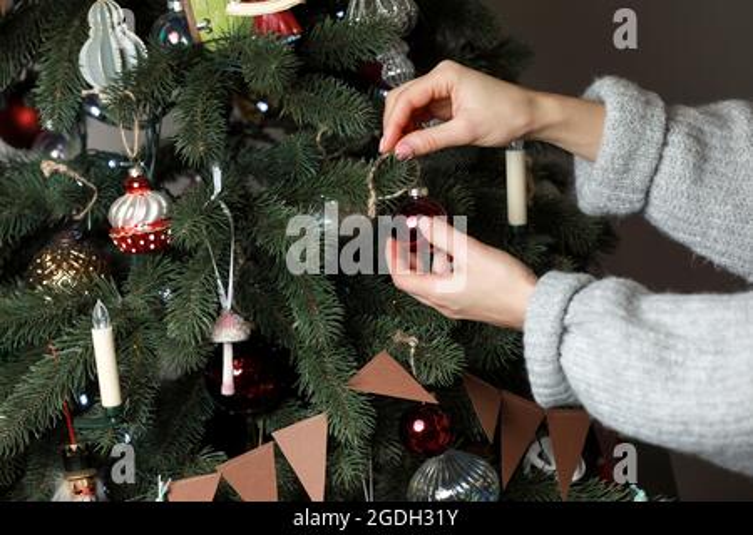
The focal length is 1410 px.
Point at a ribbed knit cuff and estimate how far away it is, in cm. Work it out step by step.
Position in the image: (623, 149)
Edge pixels: (608, 214), (636, 86)
Span in pixels = √((636 - 608)² + (214 - 86)²) = 131 px
True span ≈ 12.6 cm
Distance from the camera = focal length × true span / span in pixels = 1410 × 12.6 / 131 = 135.6 cm
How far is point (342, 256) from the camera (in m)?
1.40
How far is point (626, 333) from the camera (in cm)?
117.6
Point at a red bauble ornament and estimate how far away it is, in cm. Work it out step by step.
Position in the image: (251, 377)
Edge pixels: (211, 393), (288, 358)
Span in pixels = √((288 - 211)² + (393 - 358)²) = 85 px
True span ≈ 8.2 cm
Distance from the camera = focal length × true span / span in pixels = 1410 × 8.2 / 85 = 136.0 cm
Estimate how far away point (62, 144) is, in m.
1.56
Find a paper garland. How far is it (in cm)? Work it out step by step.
Position in the image: (407, 388)
Edge pixels: (173, 485), (584, 412)
Span in pixels = √((584 - 173)² + (485 - 412)²) = 417 px
True span ≈ 40.8 cm
Distance from the camera = focal length × true span / span in pixels = 1410 × 40.8 / 417 = 138.0 cm
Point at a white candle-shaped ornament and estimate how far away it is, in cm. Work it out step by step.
Position in the image: (106, 361)
Edge pixels: (97, 301), (114, 417)
Span in pixels = √((114 - 97)² + (417 - 301)²) = 117 px
True span ≈ 10.7 cm
Distance from the camera = focal length × true span / span in pixels = 1410 × 10.7 / 117 = 128.9 cm
